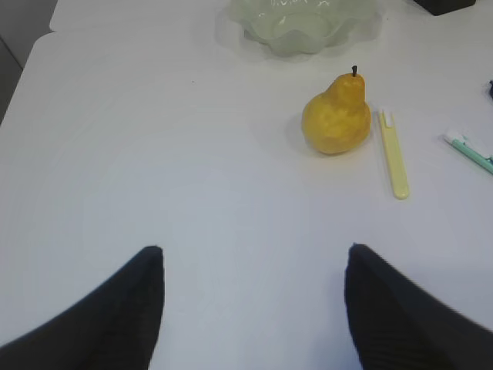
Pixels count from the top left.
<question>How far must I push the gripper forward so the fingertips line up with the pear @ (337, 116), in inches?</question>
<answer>Approximately 11.3in.</answer>
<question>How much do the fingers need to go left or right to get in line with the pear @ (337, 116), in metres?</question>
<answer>0.089m right or so.</answer>
